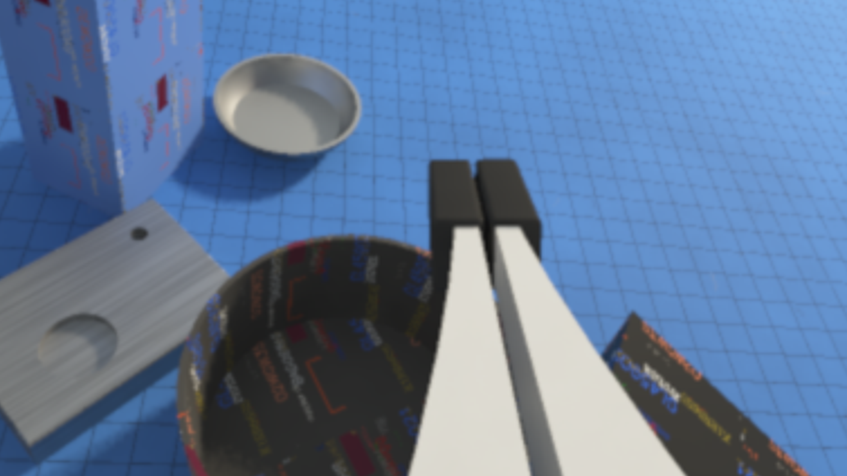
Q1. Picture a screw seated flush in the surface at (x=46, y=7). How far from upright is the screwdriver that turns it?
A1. 90 degrees

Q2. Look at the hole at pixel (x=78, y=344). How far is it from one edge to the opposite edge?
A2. 2.4 cm

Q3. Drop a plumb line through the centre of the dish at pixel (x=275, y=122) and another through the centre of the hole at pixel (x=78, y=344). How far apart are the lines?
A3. 14.2 cm

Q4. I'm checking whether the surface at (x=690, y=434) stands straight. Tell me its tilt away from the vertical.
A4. 66 degrees

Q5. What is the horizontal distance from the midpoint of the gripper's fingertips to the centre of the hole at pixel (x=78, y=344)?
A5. 10.4 cm

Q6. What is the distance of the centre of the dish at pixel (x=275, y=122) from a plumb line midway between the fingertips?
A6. 17.3 cm

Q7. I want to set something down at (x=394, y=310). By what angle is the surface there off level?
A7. 82 degrees

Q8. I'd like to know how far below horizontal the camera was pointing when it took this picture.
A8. 51 degrees

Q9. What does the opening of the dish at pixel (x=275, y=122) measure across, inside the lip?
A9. 6.2 cm

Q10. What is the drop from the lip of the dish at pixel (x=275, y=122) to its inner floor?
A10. 1.2 cm

